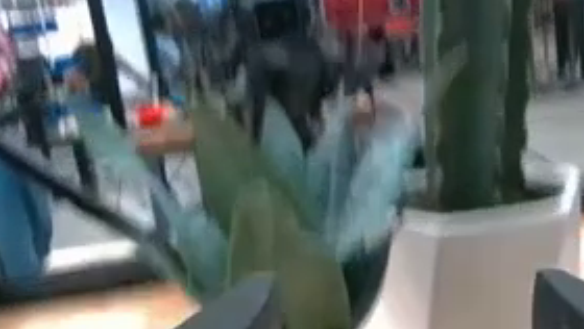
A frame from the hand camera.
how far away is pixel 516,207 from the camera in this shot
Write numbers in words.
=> Forty centimetres.
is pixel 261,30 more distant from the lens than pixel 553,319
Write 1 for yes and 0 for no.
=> 1
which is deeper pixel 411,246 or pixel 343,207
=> Pixel 411,246.
